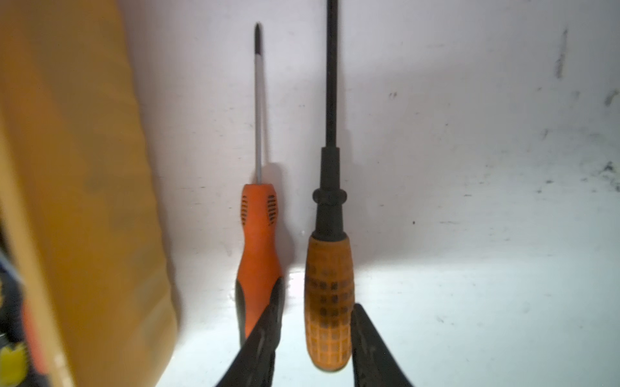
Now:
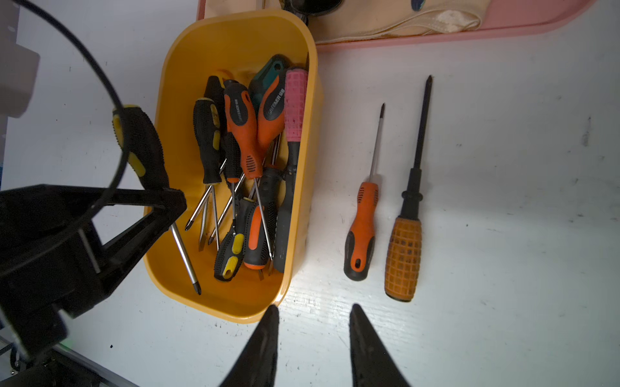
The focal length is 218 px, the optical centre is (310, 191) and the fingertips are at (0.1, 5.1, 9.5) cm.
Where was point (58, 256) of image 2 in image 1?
out of view
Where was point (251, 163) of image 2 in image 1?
out of view
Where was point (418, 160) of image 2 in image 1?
[331, 131]
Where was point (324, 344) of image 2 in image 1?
out of view
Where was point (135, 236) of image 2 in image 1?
out of view
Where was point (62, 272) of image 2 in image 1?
out of view
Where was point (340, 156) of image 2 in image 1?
[201, 141]
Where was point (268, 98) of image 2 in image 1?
out of view
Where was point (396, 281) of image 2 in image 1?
[320, 346]
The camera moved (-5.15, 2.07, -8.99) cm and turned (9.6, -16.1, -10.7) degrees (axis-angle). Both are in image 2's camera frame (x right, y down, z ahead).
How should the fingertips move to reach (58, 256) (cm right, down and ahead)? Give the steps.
Match in image 1: out of view, so can't triangulate
Estimated depth: about 9.6 cm
Right of the camera: about -11.2 cm
Down from the camera: about 2.7 cm
Offset = (right, down, depth) - fingertips = (-11.2, 2.7, 9.6) - (0.1, 5.1, 9.5) = (-11.3, -2.4, 0.1) cm
Between the fingers? no
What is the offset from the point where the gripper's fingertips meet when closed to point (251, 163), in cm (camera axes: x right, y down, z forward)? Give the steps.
Match in image 1: out of view, so can't triangulate
Estimated depth: about 20.0 cm
Right of the camera: about -5.4 cm
Down from the camera: about -2.4 cm
Offset = (right, down, depth) - fingertips = (-5.4, -2.4, 20.0) - (0.1, 5.1, 9.5) = (-5.5, -7.5, 10.5) cm
Between the fingers? no
